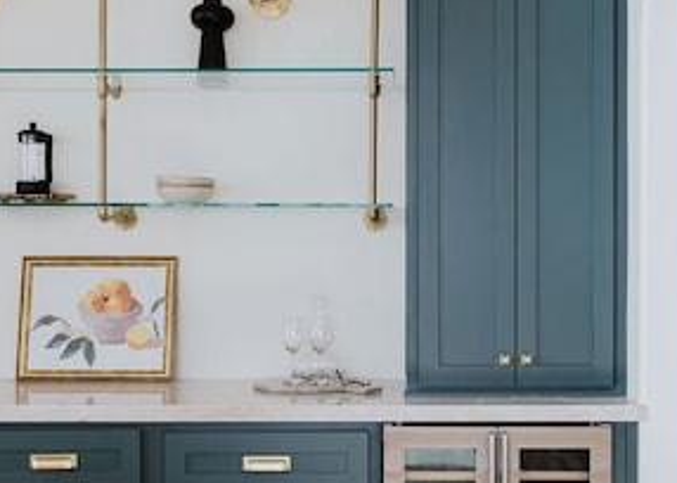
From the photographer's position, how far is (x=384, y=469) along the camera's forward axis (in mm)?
3043

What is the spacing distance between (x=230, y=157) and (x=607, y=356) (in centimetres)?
139

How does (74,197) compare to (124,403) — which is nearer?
(124,403)

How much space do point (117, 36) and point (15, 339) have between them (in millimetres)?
1057

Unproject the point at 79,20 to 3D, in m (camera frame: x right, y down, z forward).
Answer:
(-0.85, -0.73, 3.74)

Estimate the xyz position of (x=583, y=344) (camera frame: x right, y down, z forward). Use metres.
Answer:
(0.70, 0.30, 3.17)

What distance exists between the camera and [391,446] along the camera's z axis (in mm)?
3037

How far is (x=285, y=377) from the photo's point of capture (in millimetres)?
3674

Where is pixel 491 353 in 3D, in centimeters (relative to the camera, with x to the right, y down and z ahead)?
(44, 32, 318)

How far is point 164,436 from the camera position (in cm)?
310

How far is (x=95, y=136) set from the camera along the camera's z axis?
374 cm

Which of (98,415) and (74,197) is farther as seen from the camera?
(74,197)

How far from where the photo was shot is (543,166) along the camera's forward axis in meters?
3.18

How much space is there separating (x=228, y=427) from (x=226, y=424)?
0.03ft

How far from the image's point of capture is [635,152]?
124 inches

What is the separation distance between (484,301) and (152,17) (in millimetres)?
1476

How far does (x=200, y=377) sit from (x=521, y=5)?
158 cm

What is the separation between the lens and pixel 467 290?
10.5ft

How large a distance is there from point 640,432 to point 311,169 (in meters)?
1.36

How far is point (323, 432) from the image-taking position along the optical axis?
121 inches

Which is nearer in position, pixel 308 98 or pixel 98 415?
pixel 98 415
